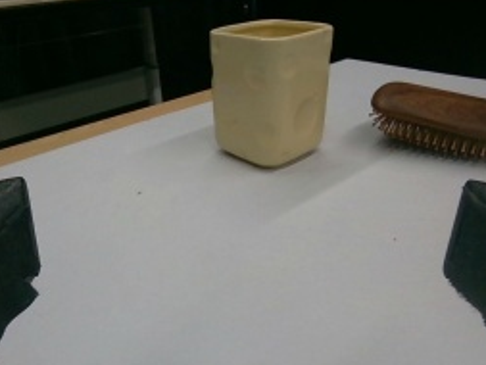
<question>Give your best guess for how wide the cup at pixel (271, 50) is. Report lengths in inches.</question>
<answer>I'd estimate 3.9 in.</answer>
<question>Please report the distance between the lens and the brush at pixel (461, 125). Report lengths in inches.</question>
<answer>Approximately 13.8 in.</answer>
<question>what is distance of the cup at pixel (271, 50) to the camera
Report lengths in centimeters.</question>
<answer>About 31.0 cm from the camera.</answer>
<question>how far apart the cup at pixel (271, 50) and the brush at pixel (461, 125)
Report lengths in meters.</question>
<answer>Estimated: 0.179 m.</answer>
